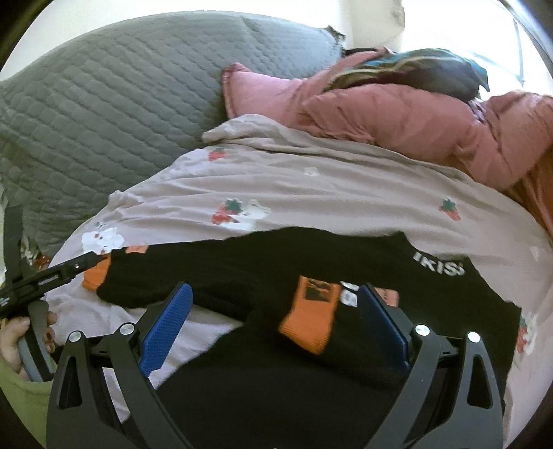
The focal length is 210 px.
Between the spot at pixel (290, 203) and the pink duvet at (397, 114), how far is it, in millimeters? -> roughly 338 mm
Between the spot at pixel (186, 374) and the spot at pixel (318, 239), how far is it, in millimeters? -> roughly 239 mm
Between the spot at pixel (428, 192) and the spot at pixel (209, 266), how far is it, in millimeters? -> roughly 431 mm
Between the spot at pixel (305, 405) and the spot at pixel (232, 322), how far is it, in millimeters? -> roughly 125 mm
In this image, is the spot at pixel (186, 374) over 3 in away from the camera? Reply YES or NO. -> YES
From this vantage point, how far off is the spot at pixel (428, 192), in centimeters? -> roughly 35.0 cm
